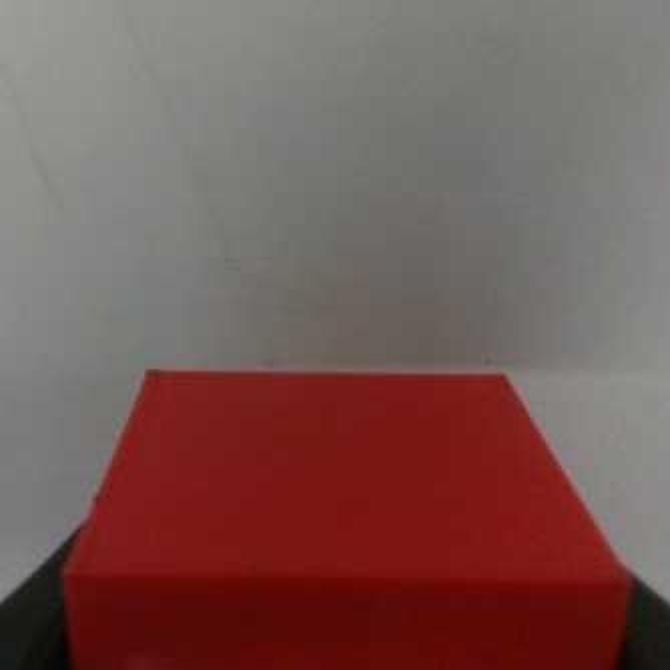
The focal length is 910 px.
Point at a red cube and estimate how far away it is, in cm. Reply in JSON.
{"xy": [348, 542], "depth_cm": 9.1}
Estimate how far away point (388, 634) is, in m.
0.086
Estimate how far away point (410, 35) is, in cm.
15.3
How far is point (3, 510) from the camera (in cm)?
17.7
